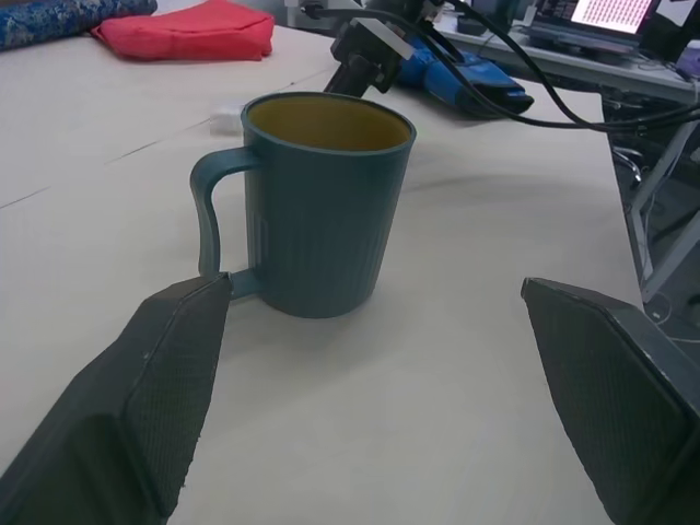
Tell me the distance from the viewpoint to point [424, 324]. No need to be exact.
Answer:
Around 23 cm.
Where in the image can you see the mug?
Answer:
[323, 208]
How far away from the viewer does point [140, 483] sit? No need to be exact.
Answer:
Roughly 6 cm from the viewpoint.
